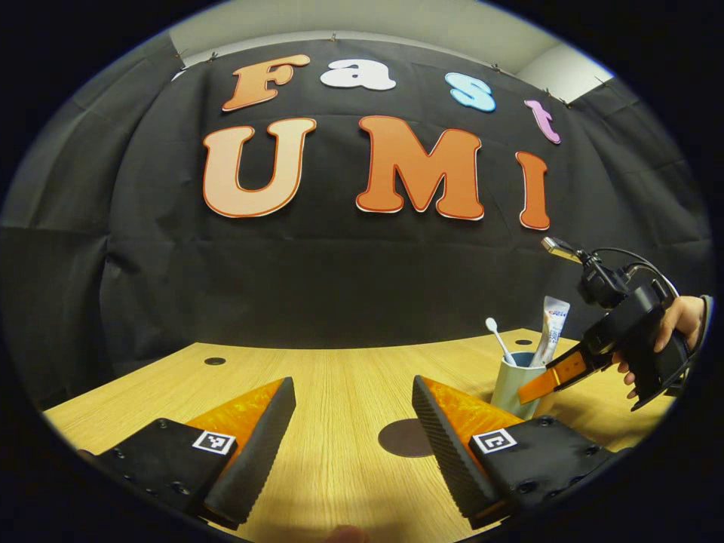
I'd like to know which is nearer the camera: the spot at pixel [510, 402] or the spot at pixel [320, 241].
the spot at pixel [510, 402]
I'd like to know which is nearer the camera: the spot at pixel [200, 239] or the spot at pixel [271, 376].
the spot at pixel [271, 376]
I'd like to know which is nearer the camera: the spot at pixel [246, 220] or the spot at pixel [345, 447].
the spot at pixel [345, 447]
Guess how far the spot at pixel [338, 99] is from the lens.
approximately 0.525 metres
How far is it from the spot at pixel [345, 447] over to the spot at pixel [271, 376]?
approximately 0.273 metres
